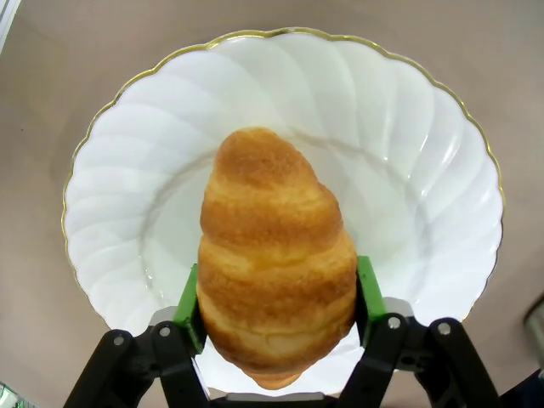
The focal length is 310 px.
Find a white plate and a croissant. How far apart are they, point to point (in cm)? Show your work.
White plate: at (388, 138), depth ≈ 11.1 cm
Croissant: at (278, 255), depth ≈ 9.8 cm
Gap in the image plane ≈ 6.0 cm
Depth gap = 11.1 - 9.8 = 1.3 cm
Straight-line distance = √(gap in the image plane² + depth gap²) = √(6.0² + 1.3²) = 6.1 cm
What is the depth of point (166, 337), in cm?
9.5
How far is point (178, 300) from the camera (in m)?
0.15
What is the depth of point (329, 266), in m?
0.10
